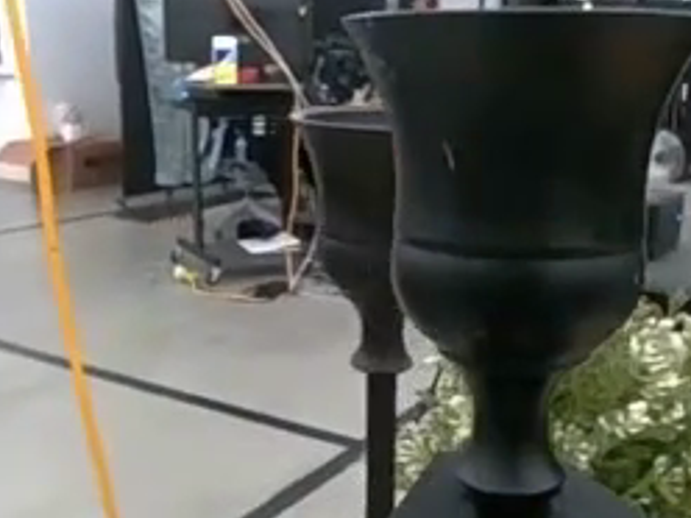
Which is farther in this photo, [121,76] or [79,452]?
[121,76]

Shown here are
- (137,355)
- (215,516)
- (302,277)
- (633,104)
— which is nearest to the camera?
(633,104)

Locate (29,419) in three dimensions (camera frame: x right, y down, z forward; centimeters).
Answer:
(-100.9, 51.6, 291.7)

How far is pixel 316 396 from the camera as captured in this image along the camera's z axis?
3.12m

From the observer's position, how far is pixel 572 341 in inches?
3.43

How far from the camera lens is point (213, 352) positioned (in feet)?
11.67

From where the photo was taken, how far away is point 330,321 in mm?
3935

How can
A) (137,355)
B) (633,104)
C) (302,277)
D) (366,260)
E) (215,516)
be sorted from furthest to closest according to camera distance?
1. (302,277)
2. (137,355)
3. (215,516)
4. (366,260)
5. (633,104)

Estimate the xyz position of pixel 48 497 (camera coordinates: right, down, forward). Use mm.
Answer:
(-791, 639, 2415)

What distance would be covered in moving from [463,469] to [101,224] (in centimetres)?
580.0

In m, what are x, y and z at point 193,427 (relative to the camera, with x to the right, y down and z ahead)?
(-0.478, 0.537, 2.861)

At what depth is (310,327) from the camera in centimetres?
384.3

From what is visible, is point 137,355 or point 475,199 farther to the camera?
point 137,355

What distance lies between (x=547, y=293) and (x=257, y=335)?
3.70 meters

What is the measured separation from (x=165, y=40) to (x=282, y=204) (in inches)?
40.73

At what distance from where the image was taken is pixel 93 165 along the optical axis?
20.496 ft

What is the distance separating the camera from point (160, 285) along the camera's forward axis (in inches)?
176.00

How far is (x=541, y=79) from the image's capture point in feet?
0.26

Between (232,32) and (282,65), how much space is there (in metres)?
0.36

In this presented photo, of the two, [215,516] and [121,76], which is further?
[121,76]

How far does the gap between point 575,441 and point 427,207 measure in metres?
0.29

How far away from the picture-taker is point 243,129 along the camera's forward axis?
506.8 cm

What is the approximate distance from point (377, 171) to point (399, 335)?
31 millimetres
